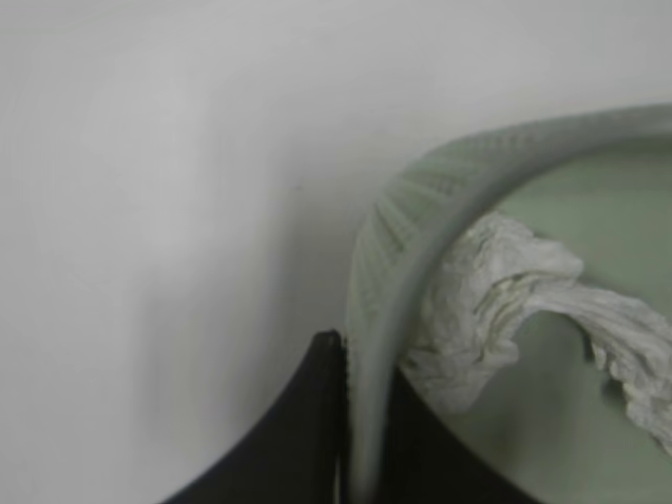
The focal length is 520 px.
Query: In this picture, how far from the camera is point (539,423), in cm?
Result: 17.9 cm
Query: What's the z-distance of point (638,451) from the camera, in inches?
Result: 7.2 in
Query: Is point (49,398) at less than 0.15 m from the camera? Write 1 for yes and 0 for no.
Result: 0
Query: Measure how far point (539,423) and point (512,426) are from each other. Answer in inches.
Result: 0.4 in
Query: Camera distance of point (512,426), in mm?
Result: 178 mm
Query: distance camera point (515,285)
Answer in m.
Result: 0.169 m
